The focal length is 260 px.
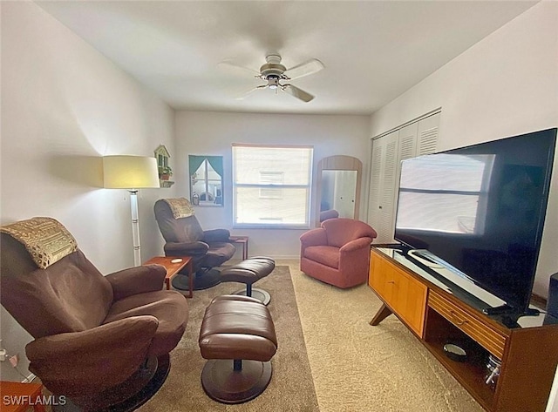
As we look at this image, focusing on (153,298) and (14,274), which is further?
(153,298)

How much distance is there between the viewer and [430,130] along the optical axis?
8.76ft

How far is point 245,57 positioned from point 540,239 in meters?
2.38

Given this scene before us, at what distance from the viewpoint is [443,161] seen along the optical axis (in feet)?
6.05

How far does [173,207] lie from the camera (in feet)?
11.0

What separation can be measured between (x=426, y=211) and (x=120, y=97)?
120 inches

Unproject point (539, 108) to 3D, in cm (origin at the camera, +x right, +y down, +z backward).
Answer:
(156, -59, -156)

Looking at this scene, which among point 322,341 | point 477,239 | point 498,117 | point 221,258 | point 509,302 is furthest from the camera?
point 221,258

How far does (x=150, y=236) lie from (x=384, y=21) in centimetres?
340

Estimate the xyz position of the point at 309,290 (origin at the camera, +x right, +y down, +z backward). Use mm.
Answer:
(382, 1044, -3211)

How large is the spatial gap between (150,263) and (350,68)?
2902mm

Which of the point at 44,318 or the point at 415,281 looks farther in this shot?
the point at 415,281

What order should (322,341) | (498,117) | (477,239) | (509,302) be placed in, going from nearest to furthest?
(509,302) < (477,239) < (498,117) < (322,341)

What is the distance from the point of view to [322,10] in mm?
1662

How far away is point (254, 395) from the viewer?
163 centimetres

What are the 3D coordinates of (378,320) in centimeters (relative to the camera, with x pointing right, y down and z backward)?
(93, 107, -243)

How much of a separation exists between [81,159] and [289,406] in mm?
2352

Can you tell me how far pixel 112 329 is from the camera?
136 centimetres

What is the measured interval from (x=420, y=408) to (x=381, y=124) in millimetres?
3401

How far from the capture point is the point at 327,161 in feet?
14.4

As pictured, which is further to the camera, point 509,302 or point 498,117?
point 498,117

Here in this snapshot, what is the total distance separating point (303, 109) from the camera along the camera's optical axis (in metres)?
3.96

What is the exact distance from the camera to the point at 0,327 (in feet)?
4.91
